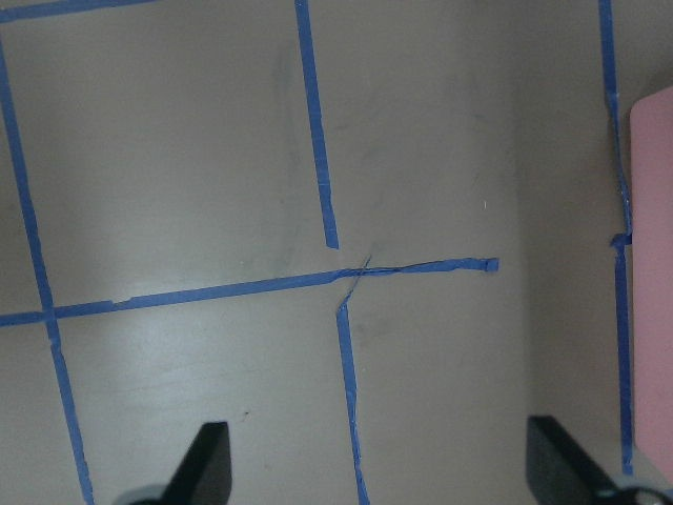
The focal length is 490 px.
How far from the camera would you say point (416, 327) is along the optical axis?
1.358 ft

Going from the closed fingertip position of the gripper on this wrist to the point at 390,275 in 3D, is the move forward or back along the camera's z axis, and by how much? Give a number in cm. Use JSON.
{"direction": "forward", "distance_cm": 24.7}

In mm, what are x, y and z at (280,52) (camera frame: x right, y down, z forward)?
(-45, -159, 383)

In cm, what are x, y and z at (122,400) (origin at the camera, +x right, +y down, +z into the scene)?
(-18.5, 12.5, 41.9)

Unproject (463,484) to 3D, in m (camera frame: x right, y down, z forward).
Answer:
(0.111, 0.204, 0.433)

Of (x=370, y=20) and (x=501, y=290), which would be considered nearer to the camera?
(x=370, y=20)

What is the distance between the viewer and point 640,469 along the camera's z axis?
1.421 feet

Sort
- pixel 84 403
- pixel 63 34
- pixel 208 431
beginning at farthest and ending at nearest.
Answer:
pixel 84 403 → pixel 63 34 → pixel 208 431

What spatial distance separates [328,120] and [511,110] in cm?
14.7

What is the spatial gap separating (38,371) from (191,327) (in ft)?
0.453

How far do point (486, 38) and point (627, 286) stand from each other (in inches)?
9.30

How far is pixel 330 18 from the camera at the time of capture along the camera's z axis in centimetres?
38.1

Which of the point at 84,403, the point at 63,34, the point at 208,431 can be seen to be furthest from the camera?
the point at 84,403

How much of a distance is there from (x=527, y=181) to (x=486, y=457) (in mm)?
241

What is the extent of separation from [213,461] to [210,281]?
0.290m

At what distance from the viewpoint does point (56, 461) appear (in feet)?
1.398

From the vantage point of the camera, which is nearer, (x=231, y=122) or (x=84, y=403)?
(x=231, y=122)

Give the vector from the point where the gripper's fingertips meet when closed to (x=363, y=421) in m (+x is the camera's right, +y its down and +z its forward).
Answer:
(0.010, 0.087, 0.264)

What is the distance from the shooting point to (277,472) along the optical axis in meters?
0.429

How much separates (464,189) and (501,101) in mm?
75

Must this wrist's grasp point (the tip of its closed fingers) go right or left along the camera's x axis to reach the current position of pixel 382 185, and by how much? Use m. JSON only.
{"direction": "right", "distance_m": 0.024}

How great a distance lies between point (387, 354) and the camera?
0.417m

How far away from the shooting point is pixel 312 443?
42.6 cm

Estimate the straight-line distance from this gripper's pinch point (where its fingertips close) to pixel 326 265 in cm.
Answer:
25.1

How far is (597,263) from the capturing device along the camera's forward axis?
0.409 m

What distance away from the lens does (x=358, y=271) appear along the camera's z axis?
1.335 feet

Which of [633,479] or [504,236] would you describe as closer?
[504,236]
